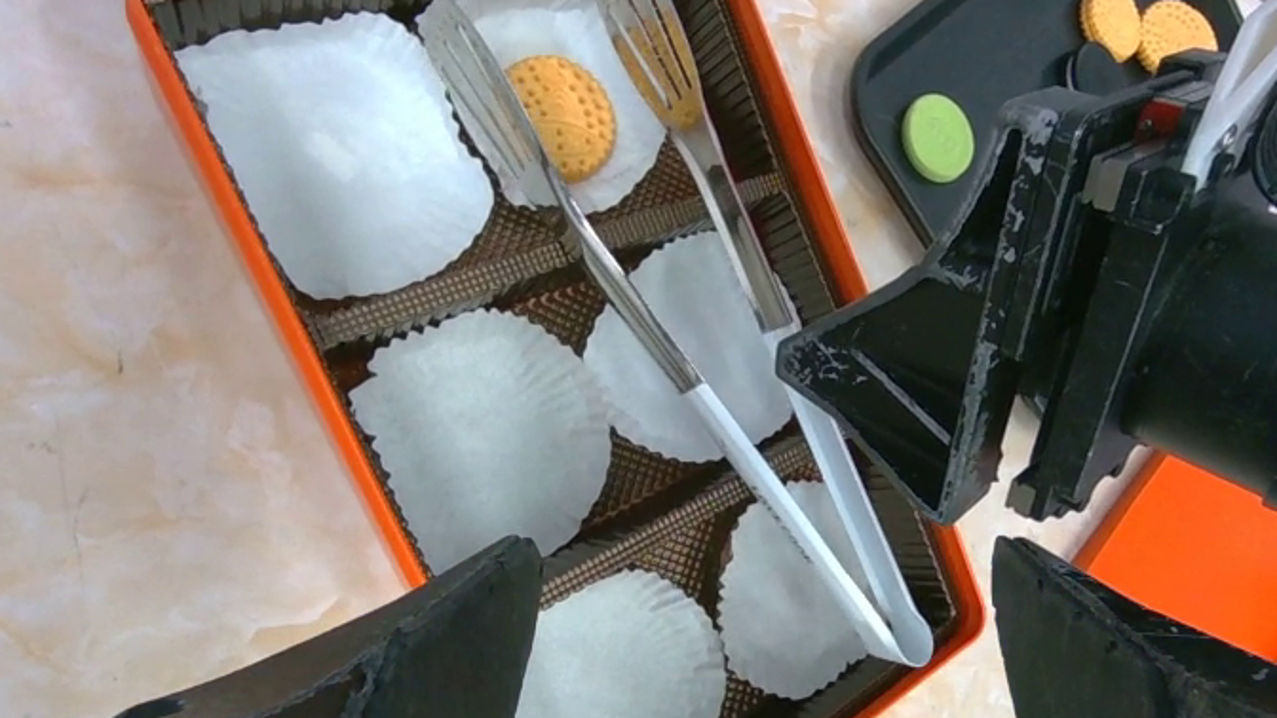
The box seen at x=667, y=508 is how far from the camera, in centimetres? I'd say 33 centimeters.
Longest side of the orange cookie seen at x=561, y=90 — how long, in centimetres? Roughly 5 centimeters.
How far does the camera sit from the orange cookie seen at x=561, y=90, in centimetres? Roughly 32 centimeters.
